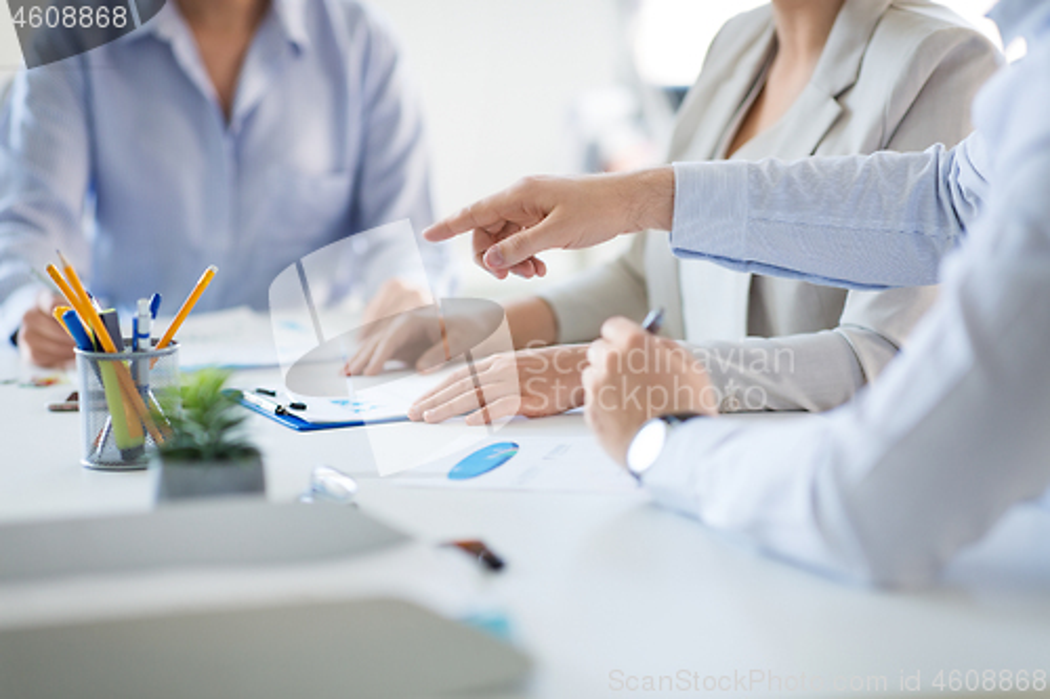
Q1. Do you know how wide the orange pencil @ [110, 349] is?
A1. ~0.008 meters.

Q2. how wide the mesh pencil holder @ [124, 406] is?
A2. ~0.088 meters.

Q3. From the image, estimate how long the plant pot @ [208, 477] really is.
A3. ~0.081 meters.

